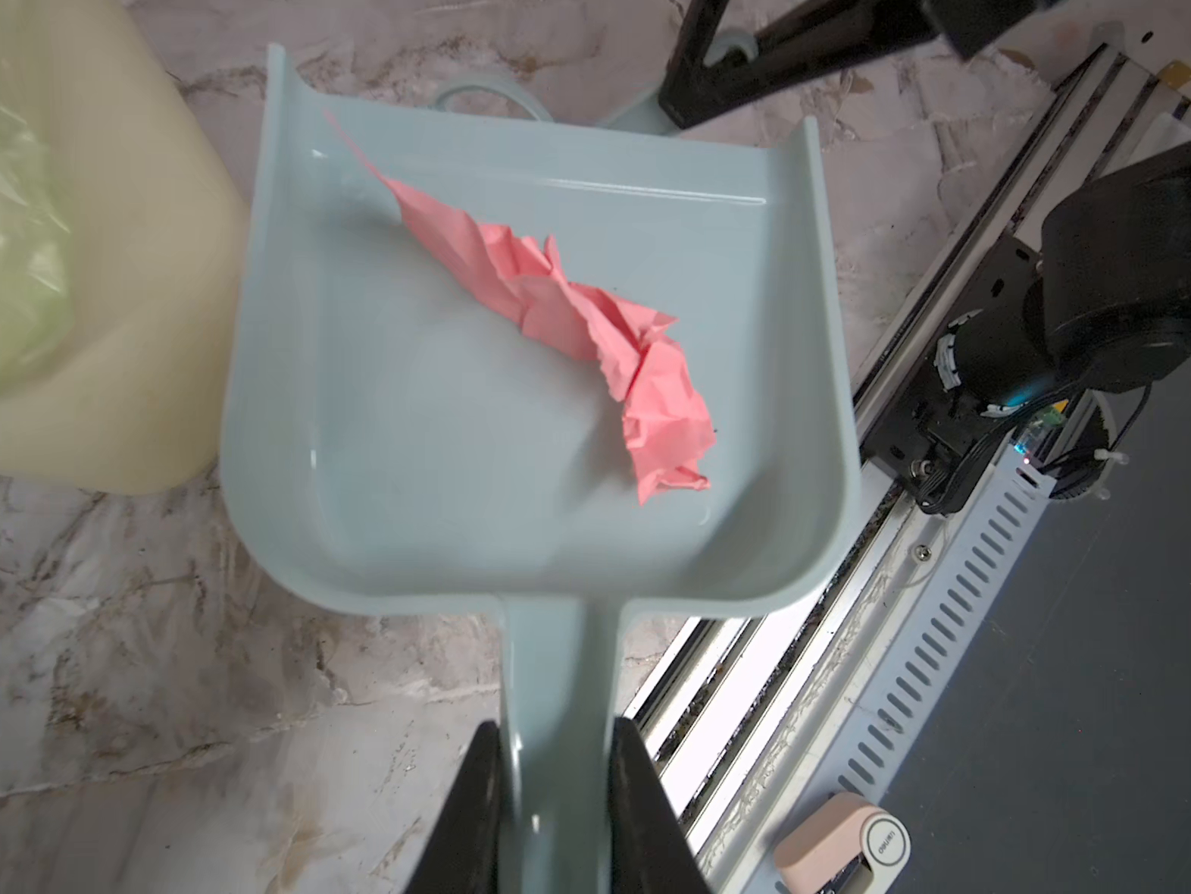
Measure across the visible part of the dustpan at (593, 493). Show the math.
Physical size ≈ 11.4 cm
Edge pixels: (223, 447), (842, 525)
Size in pixels = √((842 − 223)² + (525 − 447)²) = 624 px
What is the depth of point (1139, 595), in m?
0.331
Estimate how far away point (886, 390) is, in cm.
35.2
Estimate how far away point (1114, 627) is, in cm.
32.6
